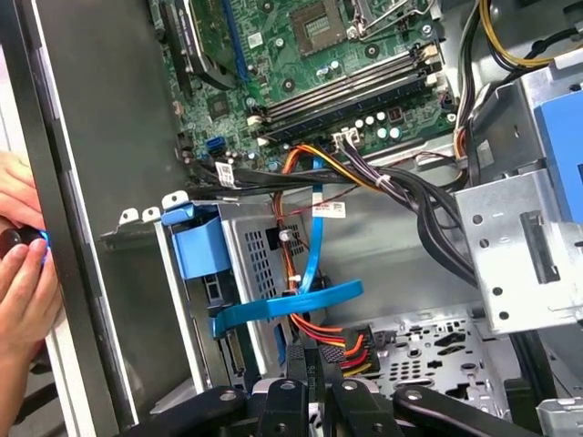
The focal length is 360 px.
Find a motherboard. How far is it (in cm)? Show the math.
Position in the image: (270, 76)
Edge pixels: (170, 86), (447, 86)
Apparent size = 447 - 170 = 277 px
Physical size ≈ 25.7 cm
Distance from the camera = focal length × physical size / apparent size = 360 × 25.7 / 277 = 33.4 cm
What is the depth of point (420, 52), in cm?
27.2
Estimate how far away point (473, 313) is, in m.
0.289
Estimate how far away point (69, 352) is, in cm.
45.5
